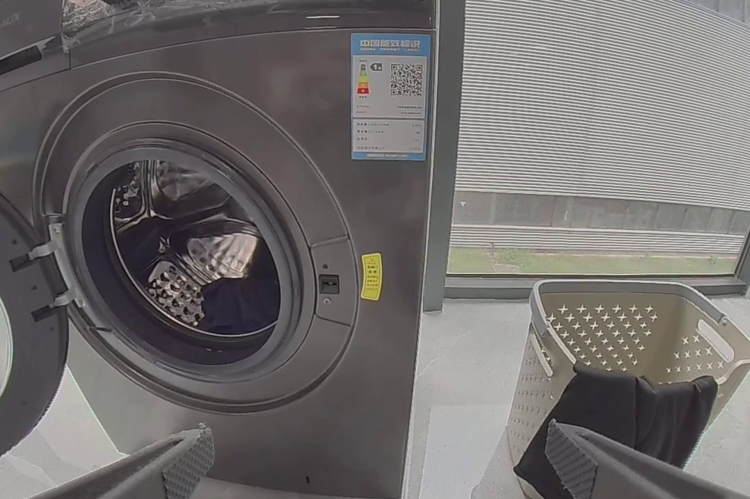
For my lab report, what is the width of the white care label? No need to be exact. The physical width of the white care label comes out to 6cm.
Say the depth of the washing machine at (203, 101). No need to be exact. The camera depth at the washing machine at (203, 101) is 31cm.
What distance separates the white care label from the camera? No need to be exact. The estimated depth of the white care label from the camera is 28cm.
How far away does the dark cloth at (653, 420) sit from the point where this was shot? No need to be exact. The dark cloth at (653, 420) has a depth from the camera of 38cm.
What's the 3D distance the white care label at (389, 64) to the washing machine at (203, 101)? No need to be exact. The real-world distance between the white care label at (389, 64) and the washing machine at (203, 101) is approximately 18cm.
